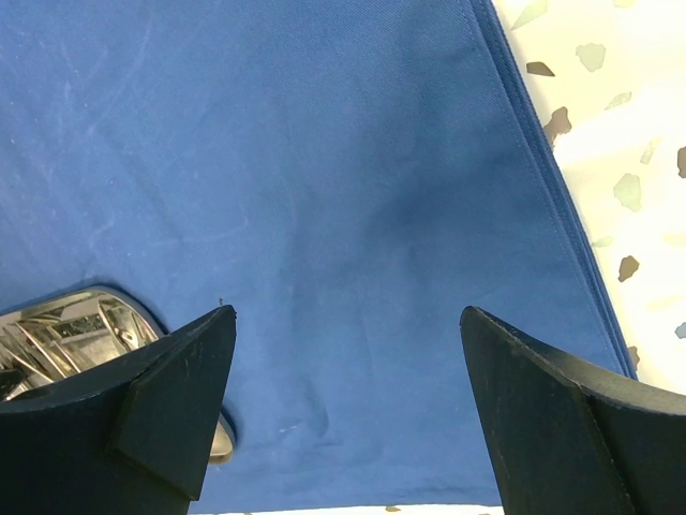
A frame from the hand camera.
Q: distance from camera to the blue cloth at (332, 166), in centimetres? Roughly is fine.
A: 19 cm
